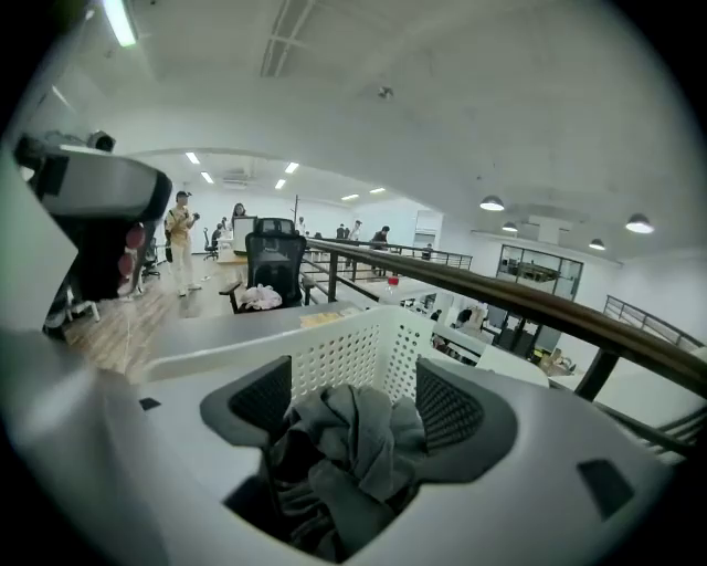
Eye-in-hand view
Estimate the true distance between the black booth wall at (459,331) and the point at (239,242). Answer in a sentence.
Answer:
I don't see any black booth wall in this image.
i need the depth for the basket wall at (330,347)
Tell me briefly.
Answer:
8.6 in.
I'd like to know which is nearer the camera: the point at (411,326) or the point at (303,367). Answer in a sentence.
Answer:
It's the point at (303,367).
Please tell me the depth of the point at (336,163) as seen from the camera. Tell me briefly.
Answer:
Roughly 92.5 in.
